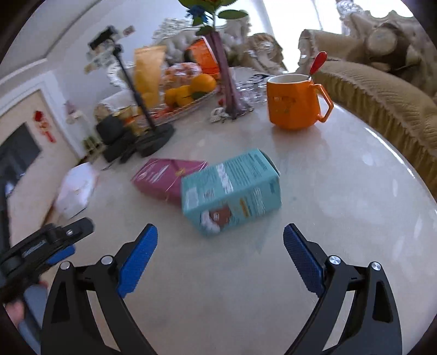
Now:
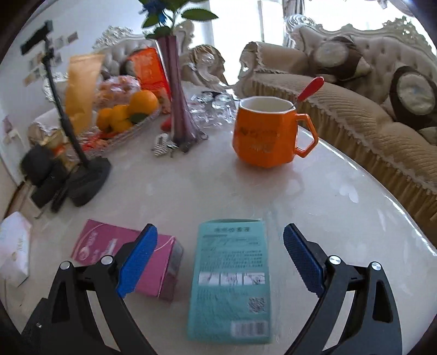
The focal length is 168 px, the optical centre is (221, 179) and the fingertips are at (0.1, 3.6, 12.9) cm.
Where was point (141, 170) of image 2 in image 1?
[198, 132]
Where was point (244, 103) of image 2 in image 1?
[273, 78]
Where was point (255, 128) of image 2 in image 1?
[278, 97]
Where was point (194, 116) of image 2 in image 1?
[243, 93]
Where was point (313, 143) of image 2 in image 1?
[329, 109]
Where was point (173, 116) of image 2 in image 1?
[225, 92]
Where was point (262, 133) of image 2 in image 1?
[284, 101]
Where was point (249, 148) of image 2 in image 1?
[276, 114]
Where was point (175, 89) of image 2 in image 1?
[224, 72]
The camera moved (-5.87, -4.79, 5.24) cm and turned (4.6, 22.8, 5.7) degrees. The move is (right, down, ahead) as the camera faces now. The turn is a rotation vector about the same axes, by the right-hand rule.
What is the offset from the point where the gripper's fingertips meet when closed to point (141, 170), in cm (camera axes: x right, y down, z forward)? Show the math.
In image 1: (198, 132)
Lens distortion: too large to triangulate
Estimated depth ≈ 25.8 cm
Right of the camera ≈ -13.4 cm
Down from the camera ≈ -1.5 cm
Offset = (right, down, depth) - fingertips = (-13.4, -1.5, 25.8) - (0.1, 3.6, 12.9) = (-13.5, -5.1, 12.9) cm
If I closed now, would that point be between the fingertips? no
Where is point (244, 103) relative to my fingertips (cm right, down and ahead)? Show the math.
In image 1: (273, 78)
Lens distortion: too large to triangulate
Estimated depth ≈ 20.3 cm
Right of the camera ≈ 3.0 cm
Down from the camera ≈ -10.0 cm
Offset = (right, down, depth) - fingertips = (3.0, -10.0, 20.3) - (0.1, 3.6, 12.9) = (2.9, -13.6, 7.4) cm
If I closed now, would that point be between the fingertips? no
